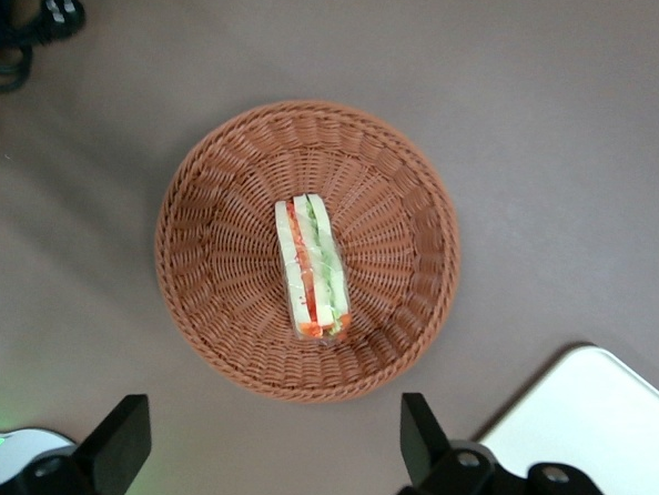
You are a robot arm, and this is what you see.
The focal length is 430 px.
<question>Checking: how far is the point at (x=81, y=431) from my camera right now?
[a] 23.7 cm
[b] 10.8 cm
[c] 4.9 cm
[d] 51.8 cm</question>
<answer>d</answer>
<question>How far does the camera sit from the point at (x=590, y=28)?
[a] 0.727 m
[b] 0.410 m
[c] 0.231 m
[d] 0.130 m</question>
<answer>b</answer>
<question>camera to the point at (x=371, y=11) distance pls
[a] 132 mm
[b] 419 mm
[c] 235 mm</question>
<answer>b</answer>
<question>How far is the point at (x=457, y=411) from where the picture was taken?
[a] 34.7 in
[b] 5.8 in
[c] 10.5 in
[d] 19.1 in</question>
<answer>d</answer>
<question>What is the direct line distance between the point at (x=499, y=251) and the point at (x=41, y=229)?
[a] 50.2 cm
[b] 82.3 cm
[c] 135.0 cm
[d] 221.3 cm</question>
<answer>a</answer>
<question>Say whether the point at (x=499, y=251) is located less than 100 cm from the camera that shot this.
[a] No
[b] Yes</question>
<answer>b</answer>
